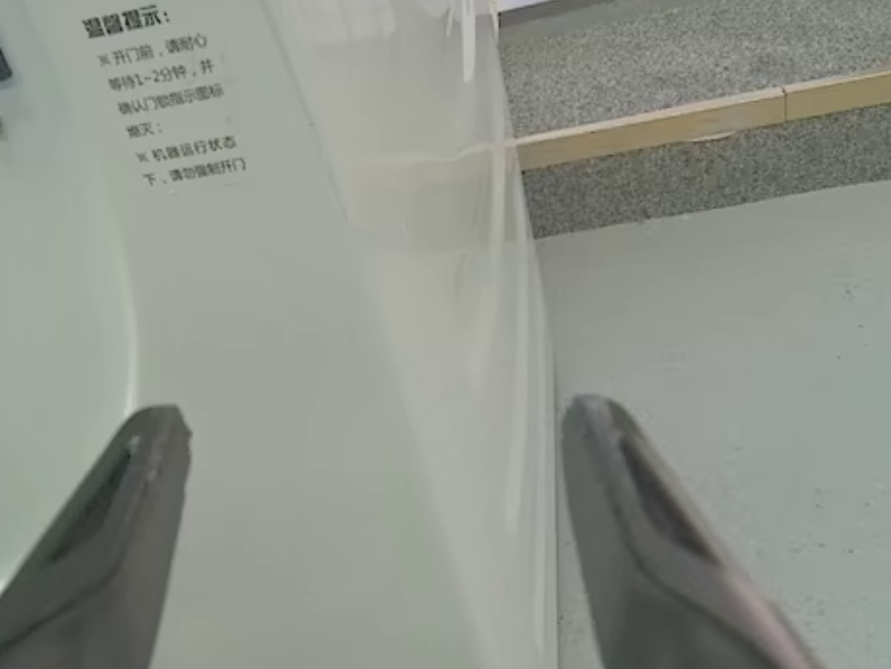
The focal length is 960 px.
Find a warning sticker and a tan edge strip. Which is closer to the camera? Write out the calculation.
Warning sticker: pixel (169, 84), depth ≈ 23.5 cm
Tan edge strip: pixel (735, 109), depth ≈ 89.7 cm
Comparison: 23.5 < 89.7
Closer to the camera: warning sticker
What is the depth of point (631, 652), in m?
0.086
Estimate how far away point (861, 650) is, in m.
0.548
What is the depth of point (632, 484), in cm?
9.3
